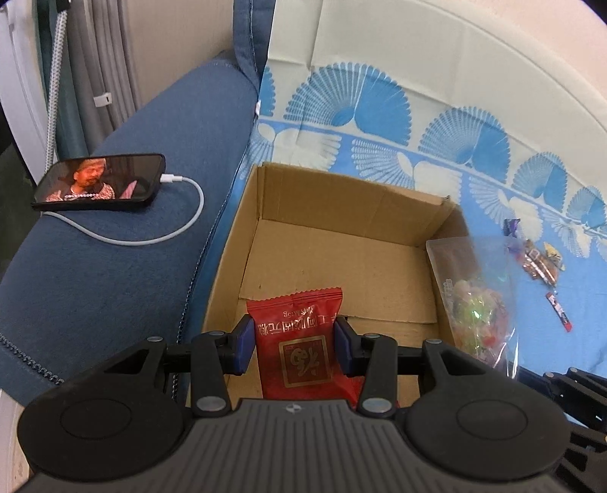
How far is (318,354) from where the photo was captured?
143 mm

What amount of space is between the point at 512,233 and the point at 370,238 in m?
0.375

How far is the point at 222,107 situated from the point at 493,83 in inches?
22.97

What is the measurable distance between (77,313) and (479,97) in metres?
0.764

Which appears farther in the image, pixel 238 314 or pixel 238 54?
pixel 238 54

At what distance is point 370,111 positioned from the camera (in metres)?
0.511

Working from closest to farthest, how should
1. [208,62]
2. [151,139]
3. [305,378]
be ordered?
1. [305,378]
2. [151,139]
3. [208,62]

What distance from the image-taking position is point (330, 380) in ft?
0.457

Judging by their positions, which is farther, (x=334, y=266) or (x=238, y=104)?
(x=238, y=104)

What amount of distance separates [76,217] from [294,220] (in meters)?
0.285

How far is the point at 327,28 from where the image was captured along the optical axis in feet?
1.398

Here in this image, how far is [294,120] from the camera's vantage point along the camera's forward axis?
0.530m

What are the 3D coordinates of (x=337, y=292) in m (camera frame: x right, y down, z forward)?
(0.023, 0.022, 0.156)

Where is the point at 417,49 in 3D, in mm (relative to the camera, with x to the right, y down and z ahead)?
(247, -416, 426)

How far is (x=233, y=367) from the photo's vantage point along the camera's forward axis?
97 millimetres

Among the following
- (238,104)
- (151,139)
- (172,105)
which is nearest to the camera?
(151,139)

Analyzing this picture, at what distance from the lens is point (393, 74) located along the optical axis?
468 mm

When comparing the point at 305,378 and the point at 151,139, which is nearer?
the point at 305,378

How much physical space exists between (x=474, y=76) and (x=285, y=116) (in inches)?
17.12

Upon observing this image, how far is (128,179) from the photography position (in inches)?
9.39

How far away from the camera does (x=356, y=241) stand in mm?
409

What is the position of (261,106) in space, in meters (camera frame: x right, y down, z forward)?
(-0.071, -0.300, 0.520)

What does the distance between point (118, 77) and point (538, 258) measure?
3.901 ft
